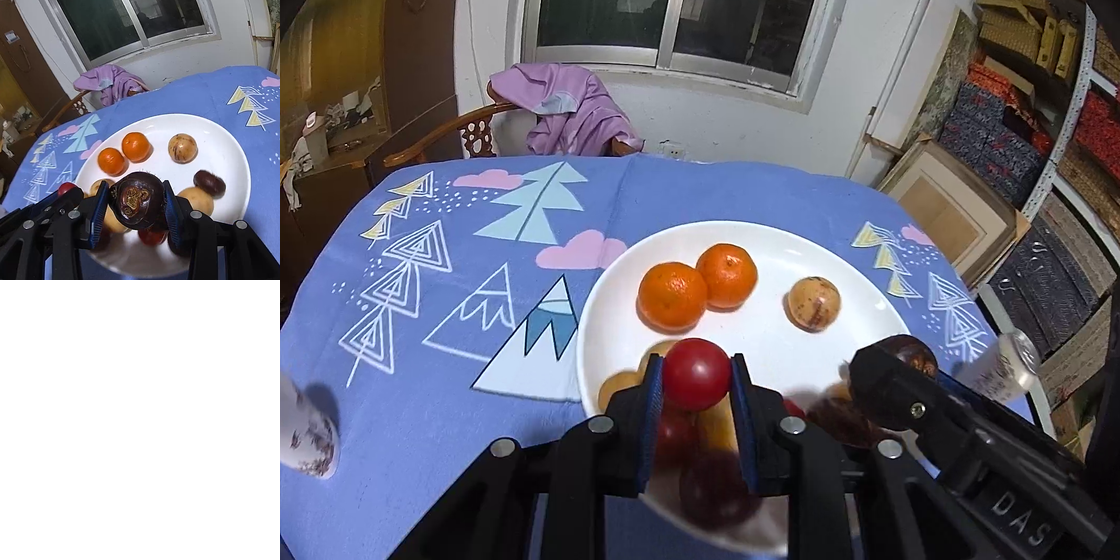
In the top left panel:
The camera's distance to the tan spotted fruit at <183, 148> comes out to 21 centimeters.
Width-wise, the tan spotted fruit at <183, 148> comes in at 4 centimeters.
